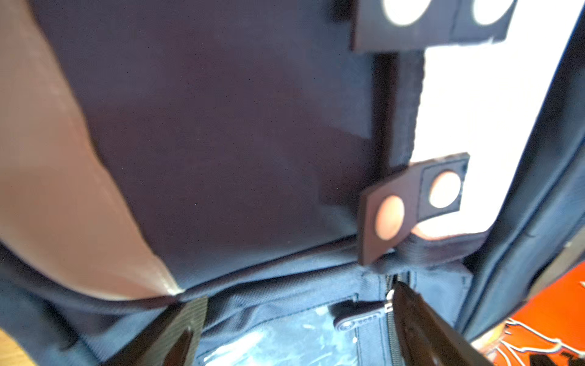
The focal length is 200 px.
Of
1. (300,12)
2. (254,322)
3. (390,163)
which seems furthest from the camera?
(254,322)

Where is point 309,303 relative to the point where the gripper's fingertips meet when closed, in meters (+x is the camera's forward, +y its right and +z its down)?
(0.019, 0.008, 0.014)

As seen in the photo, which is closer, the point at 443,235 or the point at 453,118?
the point at 453,118

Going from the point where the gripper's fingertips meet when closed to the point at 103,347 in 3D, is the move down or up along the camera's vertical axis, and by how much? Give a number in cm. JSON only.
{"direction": "down", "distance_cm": 1.8}

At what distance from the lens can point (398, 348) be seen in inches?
3.16

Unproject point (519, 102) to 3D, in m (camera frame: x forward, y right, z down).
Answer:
(0.077, 0.084, -0.026)

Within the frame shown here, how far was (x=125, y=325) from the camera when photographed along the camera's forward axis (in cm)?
8.6

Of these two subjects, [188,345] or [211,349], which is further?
[211,349]

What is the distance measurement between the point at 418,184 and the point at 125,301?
116mm

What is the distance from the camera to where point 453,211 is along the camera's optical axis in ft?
0.292

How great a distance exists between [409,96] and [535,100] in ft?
0.190

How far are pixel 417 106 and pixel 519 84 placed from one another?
0.042 meters

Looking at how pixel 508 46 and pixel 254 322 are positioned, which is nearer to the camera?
pixel 508 46

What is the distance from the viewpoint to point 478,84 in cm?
6.8

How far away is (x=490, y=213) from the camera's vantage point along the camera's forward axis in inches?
3.82

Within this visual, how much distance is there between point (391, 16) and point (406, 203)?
0.056 metres

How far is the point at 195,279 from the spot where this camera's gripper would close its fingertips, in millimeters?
44

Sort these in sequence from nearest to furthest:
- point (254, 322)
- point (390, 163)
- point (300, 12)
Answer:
1. point (300, 12)
2. point (390, 163)
3. point (254, 322)

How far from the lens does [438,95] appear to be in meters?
0.066

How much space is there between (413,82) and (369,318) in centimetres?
12.8

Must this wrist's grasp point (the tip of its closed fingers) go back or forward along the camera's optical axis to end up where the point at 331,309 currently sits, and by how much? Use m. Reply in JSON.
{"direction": "forward", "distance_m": 0.028}

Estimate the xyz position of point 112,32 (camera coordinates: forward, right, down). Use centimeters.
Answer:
(5.0, -4.5, -3.3)

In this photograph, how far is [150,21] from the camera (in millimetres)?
51

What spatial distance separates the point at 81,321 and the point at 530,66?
18.9cm

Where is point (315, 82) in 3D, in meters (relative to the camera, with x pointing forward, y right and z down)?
(0.062, 0.006, -0.027)

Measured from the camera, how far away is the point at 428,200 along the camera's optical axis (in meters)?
0.081

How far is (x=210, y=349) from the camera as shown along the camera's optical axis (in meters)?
0.106
